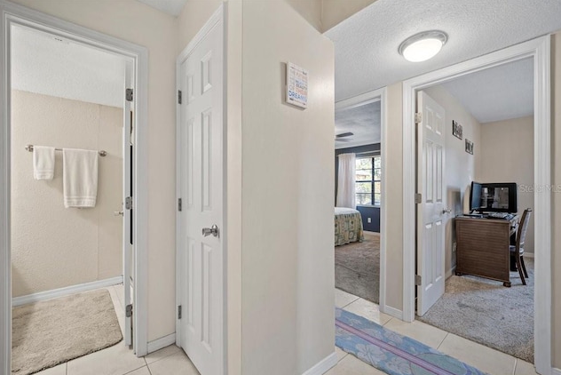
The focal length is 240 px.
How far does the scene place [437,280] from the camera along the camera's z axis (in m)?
2.56

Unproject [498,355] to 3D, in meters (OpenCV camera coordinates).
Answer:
(1.57, 1.20, 1.75)

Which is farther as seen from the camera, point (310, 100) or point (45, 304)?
point (45, 304)

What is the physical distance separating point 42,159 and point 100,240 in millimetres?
1087

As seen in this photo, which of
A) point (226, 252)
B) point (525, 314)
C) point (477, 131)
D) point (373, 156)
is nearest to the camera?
point (226, 252)

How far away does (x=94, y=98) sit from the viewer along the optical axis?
284cm

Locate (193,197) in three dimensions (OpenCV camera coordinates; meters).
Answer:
(-0.57, 0.07, 1.61)

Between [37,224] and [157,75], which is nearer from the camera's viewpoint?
[157,75]

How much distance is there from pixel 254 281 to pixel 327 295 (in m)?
0.66

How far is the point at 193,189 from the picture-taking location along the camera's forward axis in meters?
1.62

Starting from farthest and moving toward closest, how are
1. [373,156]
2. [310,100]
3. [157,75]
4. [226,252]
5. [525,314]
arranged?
[373,156], [525,314], [157,75], [310,100], [226,252]

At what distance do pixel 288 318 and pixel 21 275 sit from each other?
2.99 metres

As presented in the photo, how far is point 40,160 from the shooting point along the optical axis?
2.66m

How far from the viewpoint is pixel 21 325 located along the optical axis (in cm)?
208

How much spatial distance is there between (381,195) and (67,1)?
274 cm

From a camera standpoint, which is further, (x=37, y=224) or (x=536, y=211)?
(x=37, y=224)

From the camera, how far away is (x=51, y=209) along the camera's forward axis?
2.74 m

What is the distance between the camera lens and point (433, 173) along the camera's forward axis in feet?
8.13

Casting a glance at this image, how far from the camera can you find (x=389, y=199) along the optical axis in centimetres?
236

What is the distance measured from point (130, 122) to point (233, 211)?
121 centimetres

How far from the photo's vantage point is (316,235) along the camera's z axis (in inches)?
60.7

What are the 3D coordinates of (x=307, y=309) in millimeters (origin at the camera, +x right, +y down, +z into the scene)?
(164, 738, 1472)

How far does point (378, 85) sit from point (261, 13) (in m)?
1.57
